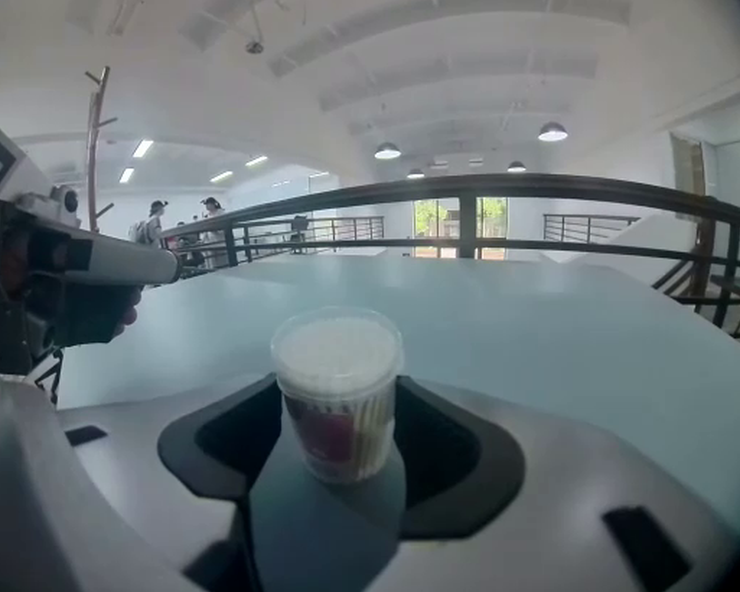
depth of the spot at pixel (320,146) ... 405.8 cm
range to the spot at pixel (541,323) ... 26.6 cm
camera depth of the spot at pixel (421,242) ... 83.6 cm
the spot at pixel (524,270) distance from viewpoint ... 50.7 cm
depth to the spot at pixel (427,189) ... 71.7 cm
dist the spot at pixel (427,189) to the spot at pixel (320,146) ... 461.2 cm
